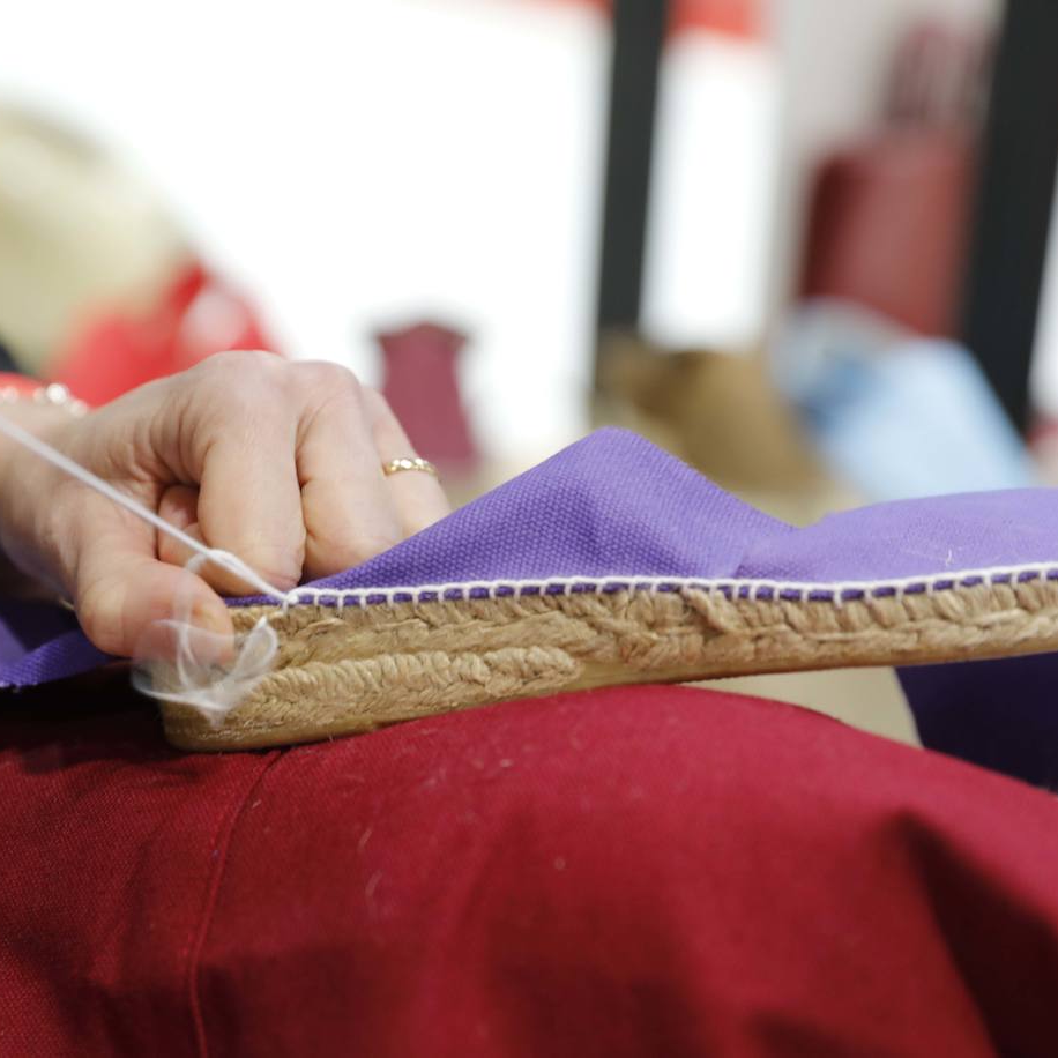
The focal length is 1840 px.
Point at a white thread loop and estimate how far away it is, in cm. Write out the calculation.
Location: (202, 657)
Opposite edges: (148, 697), (265, 617)
Apparent size = sqrt((265 - 148)^2 + (697 - 617)^2) = 142 px
Actual size ≈ 3.2 cm
Distance from the camera = focal length * actual size / apparent size = 1840 * 3.2 / 142 = 41.5 cm
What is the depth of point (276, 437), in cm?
43.7
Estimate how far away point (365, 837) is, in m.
0.39
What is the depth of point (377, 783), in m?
0.41
